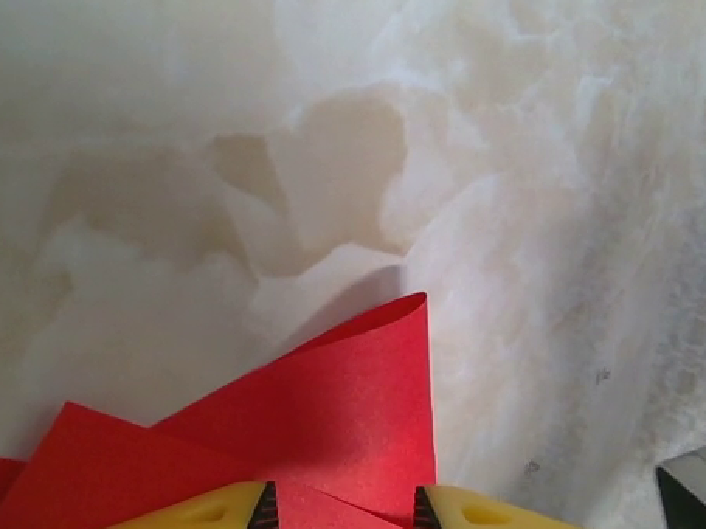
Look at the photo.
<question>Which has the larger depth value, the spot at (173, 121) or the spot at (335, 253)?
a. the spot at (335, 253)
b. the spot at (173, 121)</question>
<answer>a</answer>
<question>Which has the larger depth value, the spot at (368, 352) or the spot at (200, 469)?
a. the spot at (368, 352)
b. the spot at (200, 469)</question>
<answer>a</answer>
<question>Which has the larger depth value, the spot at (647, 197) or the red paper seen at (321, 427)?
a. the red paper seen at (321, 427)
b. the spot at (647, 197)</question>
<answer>b</answer>
